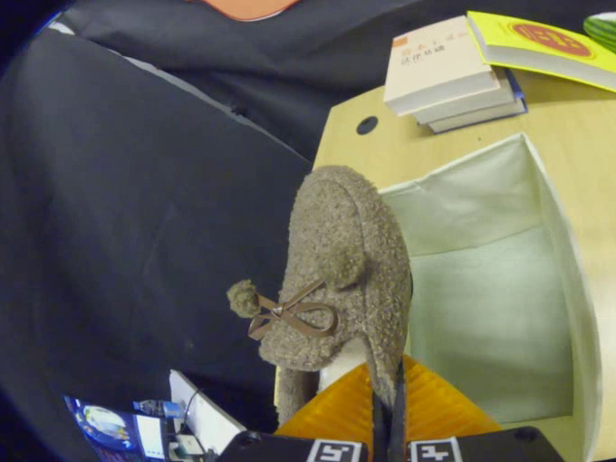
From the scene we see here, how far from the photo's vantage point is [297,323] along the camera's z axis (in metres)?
0.125

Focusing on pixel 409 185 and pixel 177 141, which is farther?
pixel 177 141

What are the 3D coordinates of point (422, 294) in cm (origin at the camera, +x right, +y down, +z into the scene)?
(13.7, 9.0, 32.9)

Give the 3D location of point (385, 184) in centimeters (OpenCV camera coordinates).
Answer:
(12.9, -9.2, 47.9)

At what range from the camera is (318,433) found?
0.074m

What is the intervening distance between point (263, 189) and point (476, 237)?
74.0 centimetres

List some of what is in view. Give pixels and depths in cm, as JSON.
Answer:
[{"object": "open box", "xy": [494, 311], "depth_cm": 25.6}]

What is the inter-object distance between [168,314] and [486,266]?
0.872m

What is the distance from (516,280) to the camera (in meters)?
0.251

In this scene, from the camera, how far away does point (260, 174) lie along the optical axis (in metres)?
0.915

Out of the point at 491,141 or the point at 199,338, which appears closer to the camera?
the point at 491,141

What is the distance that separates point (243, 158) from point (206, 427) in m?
0.905

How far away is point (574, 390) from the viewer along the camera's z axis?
0.469 ft

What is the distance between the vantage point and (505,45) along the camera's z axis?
0.745ft

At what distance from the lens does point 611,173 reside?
0.202 meters

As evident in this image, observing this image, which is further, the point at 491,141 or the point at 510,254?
the point at 491,141

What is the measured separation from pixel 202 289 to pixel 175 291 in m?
0.092

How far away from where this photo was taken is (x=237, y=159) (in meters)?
0.867
